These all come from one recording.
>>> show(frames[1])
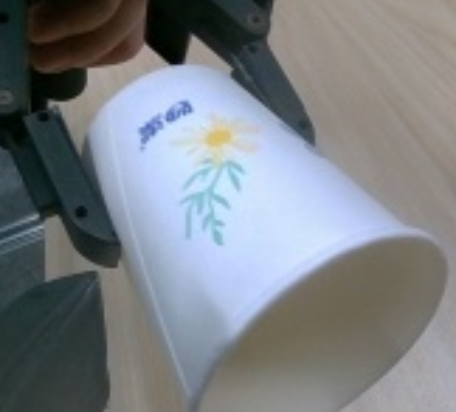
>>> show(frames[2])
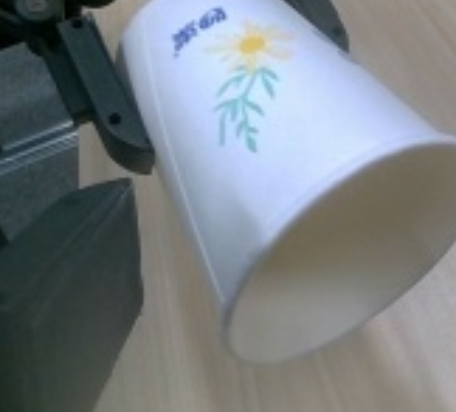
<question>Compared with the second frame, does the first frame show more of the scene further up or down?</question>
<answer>up</answer>
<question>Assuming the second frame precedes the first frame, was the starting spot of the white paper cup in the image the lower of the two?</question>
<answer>no</answer>
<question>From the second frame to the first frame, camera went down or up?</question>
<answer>up</answer>
